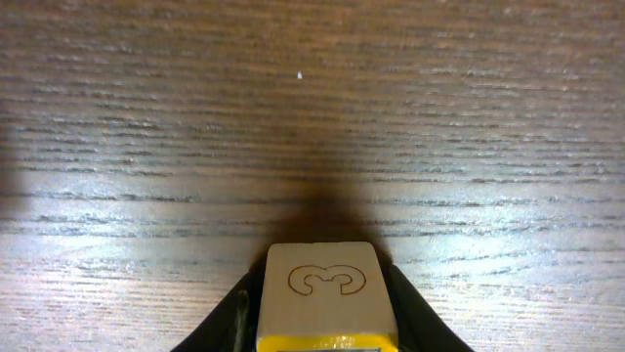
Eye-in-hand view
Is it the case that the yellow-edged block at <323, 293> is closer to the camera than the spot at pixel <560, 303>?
Yes
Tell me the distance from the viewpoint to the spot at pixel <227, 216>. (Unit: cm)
Its depth is about 8.7 cm.
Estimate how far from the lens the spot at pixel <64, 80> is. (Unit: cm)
Approximately 7.2 cm.
